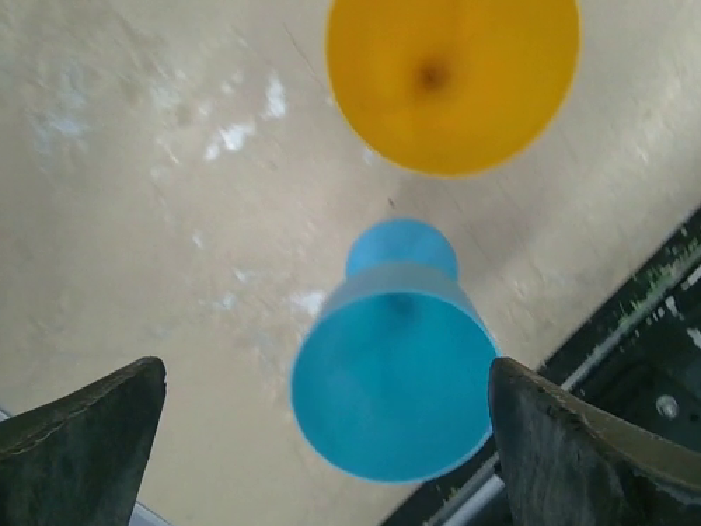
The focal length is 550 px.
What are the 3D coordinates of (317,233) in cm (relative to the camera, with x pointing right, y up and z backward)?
(-2.2, 2.0, -36.9)

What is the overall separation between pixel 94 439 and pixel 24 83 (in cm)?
34.5

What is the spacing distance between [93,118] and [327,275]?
188mm

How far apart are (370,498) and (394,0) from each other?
353mm

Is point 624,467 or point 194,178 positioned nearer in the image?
point 624,467

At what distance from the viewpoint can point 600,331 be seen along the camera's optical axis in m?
0.365

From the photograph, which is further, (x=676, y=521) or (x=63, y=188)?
(x=63, y=188)

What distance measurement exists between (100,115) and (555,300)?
32.8 cm

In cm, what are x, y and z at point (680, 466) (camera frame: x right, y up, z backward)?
(4.7, -2.9, -7.6)

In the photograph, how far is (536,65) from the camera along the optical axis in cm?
19.3

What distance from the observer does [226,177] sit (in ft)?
1.201

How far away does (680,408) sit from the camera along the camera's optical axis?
0.362 metres

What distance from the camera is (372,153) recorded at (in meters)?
0.352

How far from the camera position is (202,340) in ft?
1.308

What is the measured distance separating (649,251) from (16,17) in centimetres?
43.6

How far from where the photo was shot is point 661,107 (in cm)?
32.7

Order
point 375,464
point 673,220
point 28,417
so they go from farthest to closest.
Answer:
point 673,220
point 375,464
point 28,417

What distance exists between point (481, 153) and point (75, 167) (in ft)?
0.982

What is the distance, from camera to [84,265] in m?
0.394

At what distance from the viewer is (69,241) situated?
39.0cm

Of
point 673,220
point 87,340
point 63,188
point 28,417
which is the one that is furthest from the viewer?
point 87,340

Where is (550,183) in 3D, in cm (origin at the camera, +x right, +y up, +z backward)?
(12.7, 5.0, -34.5)

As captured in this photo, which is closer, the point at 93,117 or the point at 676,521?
the point at 676,521
